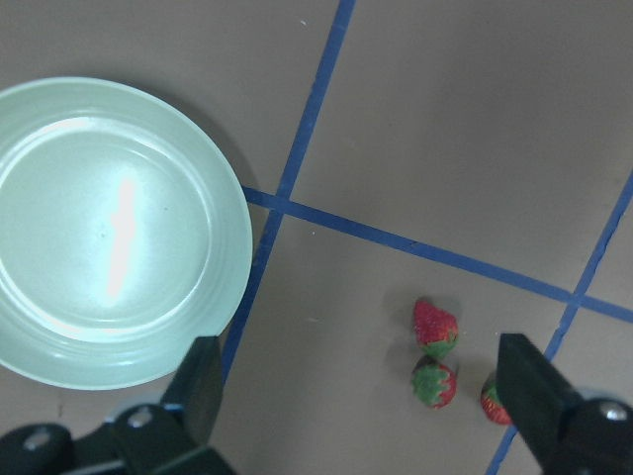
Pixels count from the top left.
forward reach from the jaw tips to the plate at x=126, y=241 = 0.145 metres.
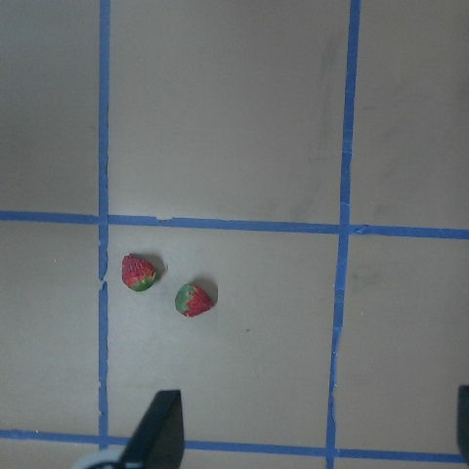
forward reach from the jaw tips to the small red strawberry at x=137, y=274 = 0.279 metres.
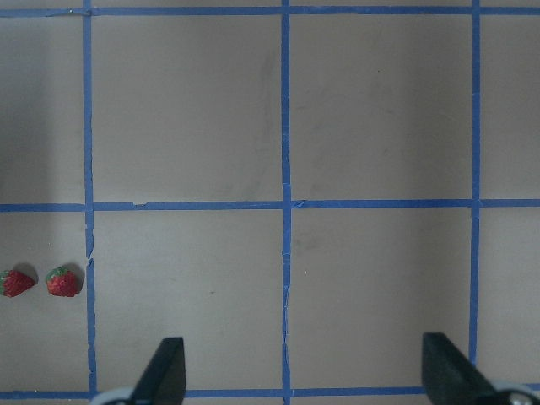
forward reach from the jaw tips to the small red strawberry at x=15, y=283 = 0.293 metres.
